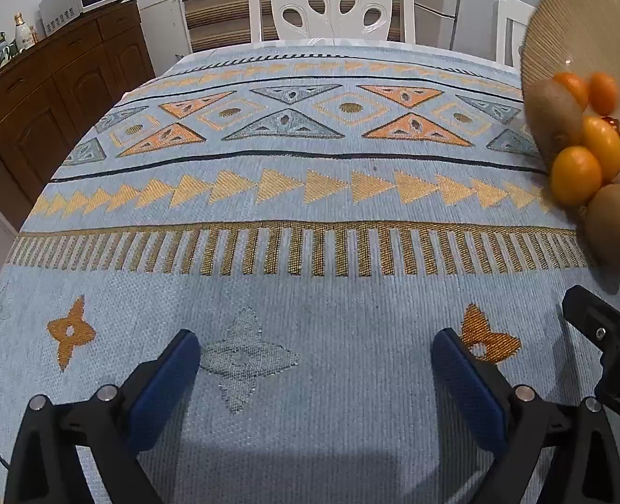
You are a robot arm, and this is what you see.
Where in the image do you see a white chair, and how far from the camera (in mm)? Not visible? Then just say missing. 333,5, 462 millimeters
Find a light blue patterned tablecloth. Give the pixel, then the depth in mm. Not visible? Then just say missing. 268,188, 163 millimeters
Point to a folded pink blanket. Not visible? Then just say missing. missing
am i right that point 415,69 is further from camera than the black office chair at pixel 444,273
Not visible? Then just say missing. missing
